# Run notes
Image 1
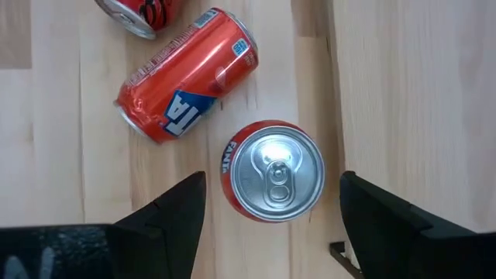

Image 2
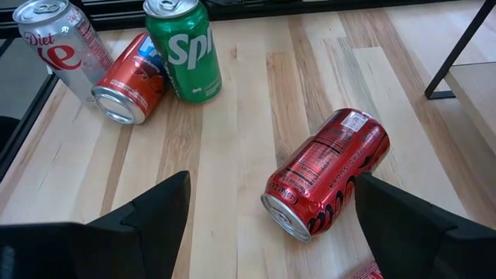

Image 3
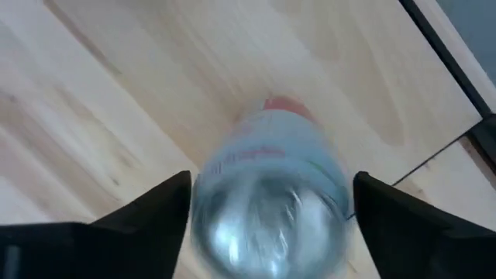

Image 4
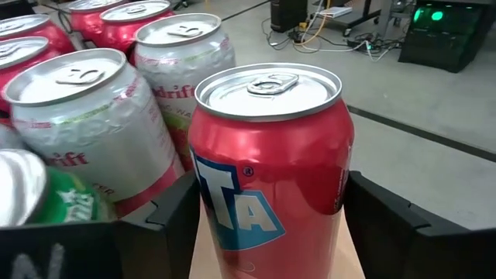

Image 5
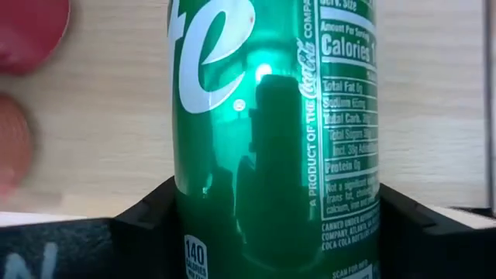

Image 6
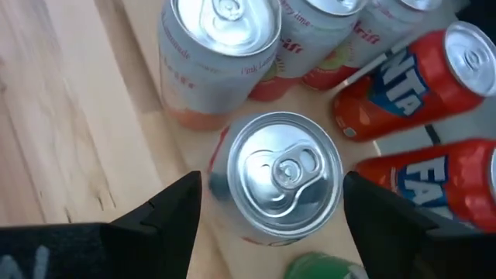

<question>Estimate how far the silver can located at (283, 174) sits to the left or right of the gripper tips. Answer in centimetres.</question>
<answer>0.4cm right</answer>
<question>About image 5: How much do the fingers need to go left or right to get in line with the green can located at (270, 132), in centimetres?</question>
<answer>0.5cm left</answer>
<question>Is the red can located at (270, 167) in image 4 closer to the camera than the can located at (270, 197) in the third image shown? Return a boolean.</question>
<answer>true</answer>
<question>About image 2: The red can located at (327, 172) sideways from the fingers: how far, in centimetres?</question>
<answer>5.1cm right</answer>
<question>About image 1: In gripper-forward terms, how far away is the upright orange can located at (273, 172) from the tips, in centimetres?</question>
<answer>roughly 2.7cm</answer>
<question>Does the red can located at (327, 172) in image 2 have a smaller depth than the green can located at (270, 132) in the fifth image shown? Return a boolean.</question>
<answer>false</answer>
